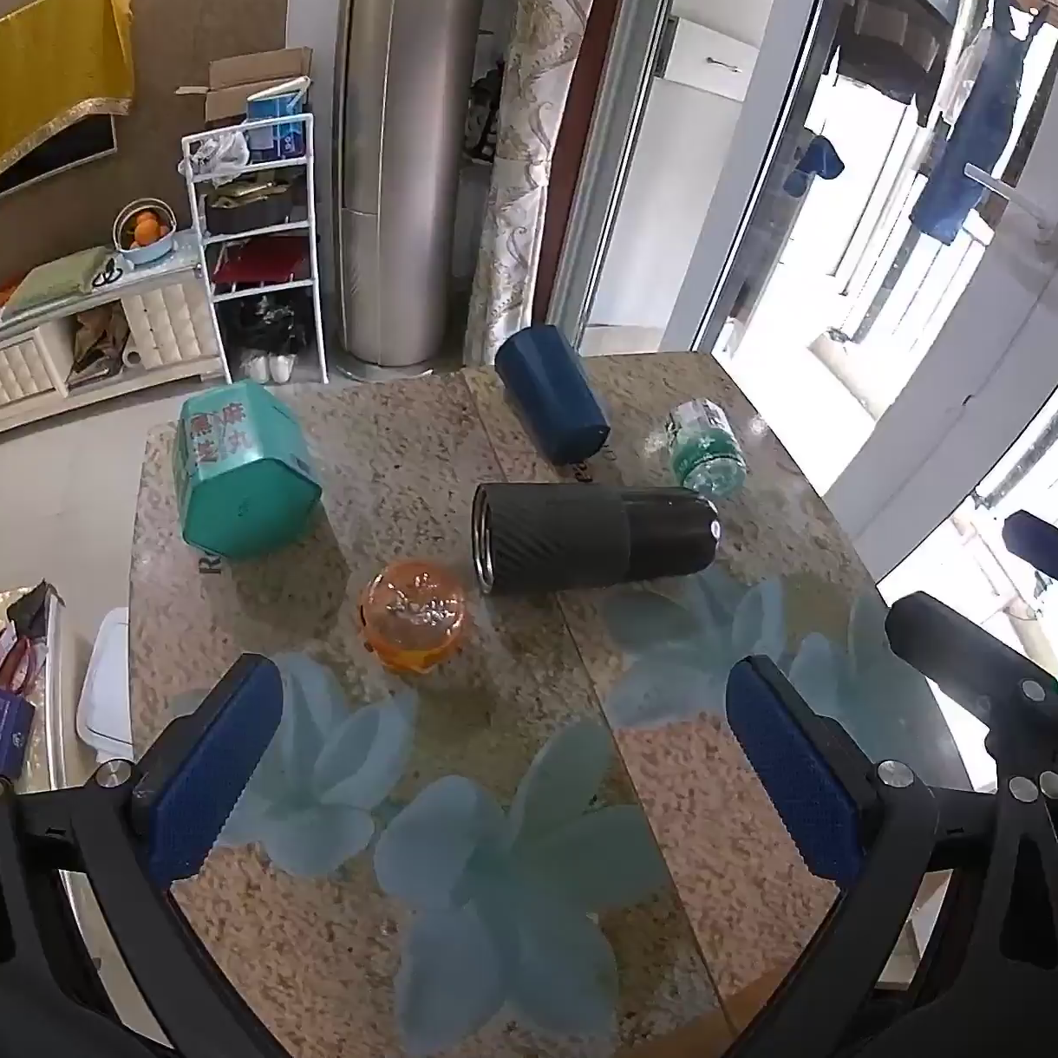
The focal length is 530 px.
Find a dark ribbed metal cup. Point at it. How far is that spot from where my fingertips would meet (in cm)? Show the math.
Where the fingertips would meet: pixel (512, 645), depth ≈ 13.1 cm
Dark ribbed metal cup: pixel (535, 535), depth ≈ 33.4 cm
Forward = object depth - fingertip depth = 33.4 - 13.1 = 20.3 cm
Right of the fingertips ≈ 1.4 cm
Down from the fingertips ≈ -1.7 cm
Straight-line distance = √(forward² + right² + down²) = √(20.3² + 1.4² + (-1.7)²) = 20.4 cm
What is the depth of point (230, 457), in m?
0.306
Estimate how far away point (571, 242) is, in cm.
142.0
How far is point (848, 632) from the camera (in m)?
0.407
